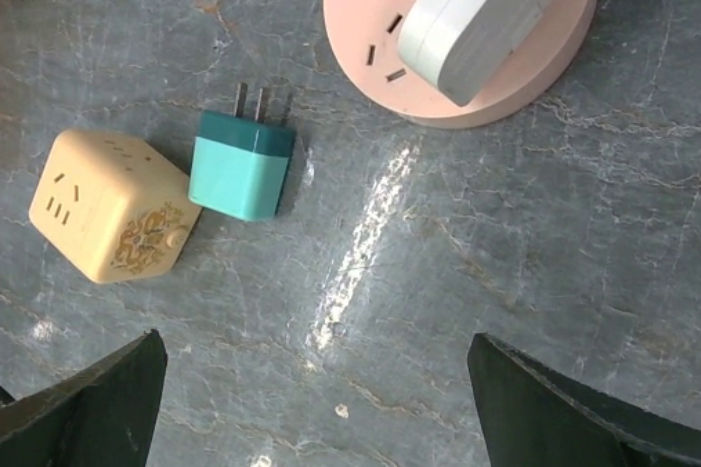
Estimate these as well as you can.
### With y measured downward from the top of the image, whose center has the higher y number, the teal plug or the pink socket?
the teal plug

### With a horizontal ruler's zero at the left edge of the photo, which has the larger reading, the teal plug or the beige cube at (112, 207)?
the teal plug

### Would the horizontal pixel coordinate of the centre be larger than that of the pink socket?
no

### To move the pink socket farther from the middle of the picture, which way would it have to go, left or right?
right

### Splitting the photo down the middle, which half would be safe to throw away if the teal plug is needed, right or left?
right

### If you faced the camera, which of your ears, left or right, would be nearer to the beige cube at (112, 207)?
right

